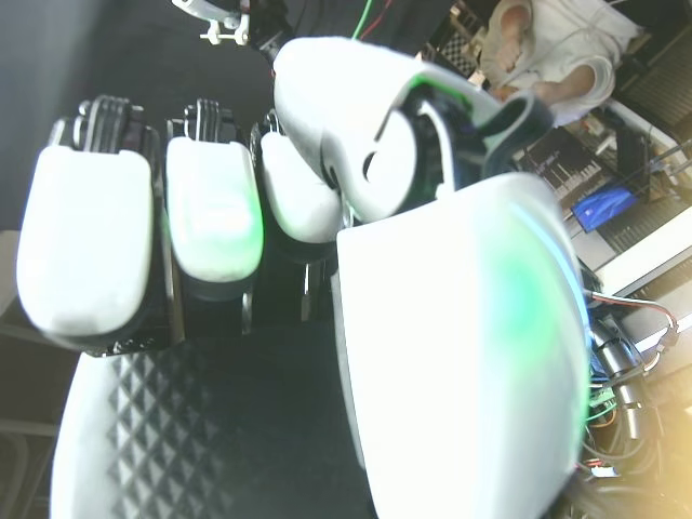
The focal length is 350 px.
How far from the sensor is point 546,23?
1.052m

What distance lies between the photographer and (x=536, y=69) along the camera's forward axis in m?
1.119

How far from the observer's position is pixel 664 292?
0.372m

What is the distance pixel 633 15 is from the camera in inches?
38.71

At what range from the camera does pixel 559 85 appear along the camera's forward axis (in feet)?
3.426

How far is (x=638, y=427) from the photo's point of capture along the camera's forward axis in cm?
36.2
